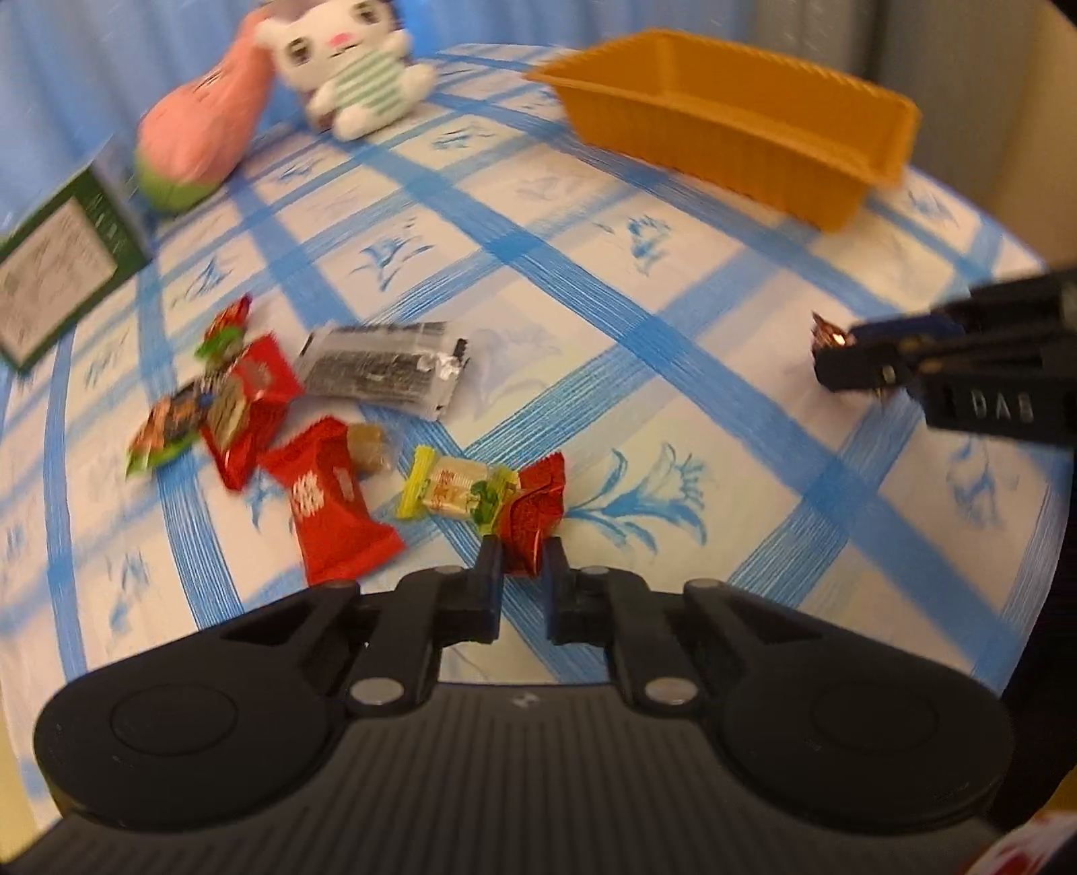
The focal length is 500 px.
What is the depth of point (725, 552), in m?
0.174
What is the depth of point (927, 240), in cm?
25.7
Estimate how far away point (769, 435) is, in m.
0.198
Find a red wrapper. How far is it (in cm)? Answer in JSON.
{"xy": [330, 509], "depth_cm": 17.5}
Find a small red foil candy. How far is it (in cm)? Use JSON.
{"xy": [536, 509], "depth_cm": 16.2}
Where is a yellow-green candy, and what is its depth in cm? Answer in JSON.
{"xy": [458, 495], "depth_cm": 19.0}
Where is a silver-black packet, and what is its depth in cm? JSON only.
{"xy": [384, 371], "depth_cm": 21.9}
